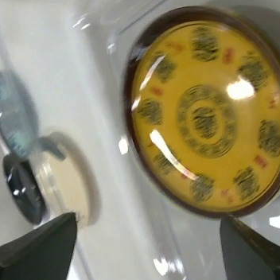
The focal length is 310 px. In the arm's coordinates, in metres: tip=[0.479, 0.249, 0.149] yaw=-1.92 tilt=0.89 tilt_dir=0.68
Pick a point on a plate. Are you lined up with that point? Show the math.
Plate: at (211, 120)
Going straight down, the gripper lands at: (258, 164)
Error right in the picture ≈ -0.042 m
Error up in the picture ≈ 0.021 m
Picture right, in the arm's axes = (cos(yaw), sin(yaw)) = (cos(-1.92), sin(-1.92)) = (-0.342, -0.940)
Picture up, in the arm's axes = (-sin(yaw), cos(yaw)) = (0.940, -0.342)
Move = error right * picture right + error up * picture up = -0.042 * (-0.342, -0.940) + 0.021 * (0.940, -0.342) = (0.034, 0.032) m
New position = tip + move = (0.479, 0.249) + (0.034, 0.032) = (0.513, 0.281) m
Length of the move = sqrt(0.034^2 + 0.032^2) = 0.047 m
Lined up (within 0.02 m)? 0.047 >= 0.02, so no
